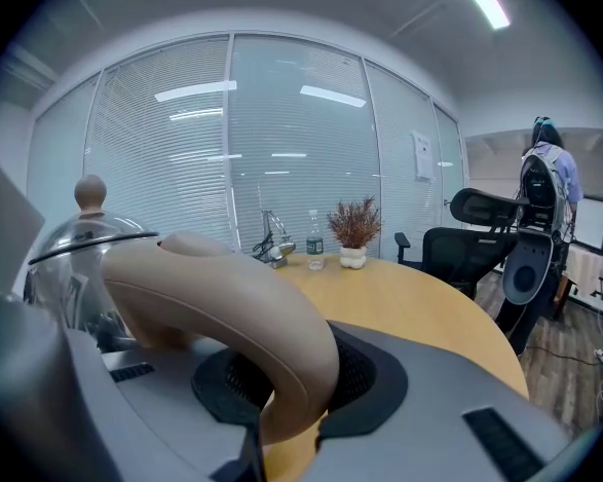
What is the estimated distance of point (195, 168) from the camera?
0.710 metres

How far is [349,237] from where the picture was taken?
0.544m

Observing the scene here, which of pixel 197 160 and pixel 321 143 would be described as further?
pixel 321 143

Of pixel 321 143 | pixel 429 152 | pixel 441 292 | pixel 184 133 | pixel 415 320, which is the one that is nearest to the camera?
pixel 415 320

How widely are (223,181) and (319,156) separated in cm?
60.4

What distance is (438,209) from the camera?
1.443 metres

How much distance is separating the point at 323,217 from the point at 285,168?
38.8 cm

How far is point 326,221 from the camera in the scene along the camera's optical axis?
39.63 inches

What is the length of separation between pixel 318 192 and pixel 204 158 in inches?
27.58

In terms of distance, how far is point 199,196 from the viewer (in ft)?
2.456

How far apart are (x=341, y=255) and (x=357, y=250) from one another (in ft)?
0.230

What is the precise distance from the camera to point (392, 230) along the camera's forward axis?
1.213 meters

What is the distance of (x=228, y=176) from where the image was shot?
77.9 cm

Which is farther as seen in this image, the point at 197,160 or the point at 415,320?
the point at 197,160

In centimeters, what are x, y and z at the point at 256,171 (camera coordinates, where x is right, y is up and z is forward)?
(-25.7, 40.0, 82.6)

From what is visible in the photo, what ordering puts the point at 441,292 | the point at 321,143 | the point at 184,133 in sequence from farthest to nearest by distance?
the point at 321,143 > the point at 184,133 > the point at 441,292

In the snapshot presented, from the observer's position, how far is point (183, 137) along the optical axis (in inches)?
25.46

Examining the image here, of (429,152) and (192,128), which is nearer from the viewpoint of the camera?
(192,128)

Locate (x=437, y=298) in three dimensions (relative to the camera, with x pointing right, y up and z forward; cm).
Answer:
(35.7, -15.0, 31.6)

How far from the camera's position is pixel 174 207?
0.704 m

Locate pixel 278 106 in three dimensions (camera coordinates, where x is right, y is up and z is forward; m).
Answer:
(-0.138, 0.833, 0.782)

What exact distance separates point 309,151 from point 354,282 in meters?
0.819

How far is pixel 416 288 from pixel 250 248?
829 mm
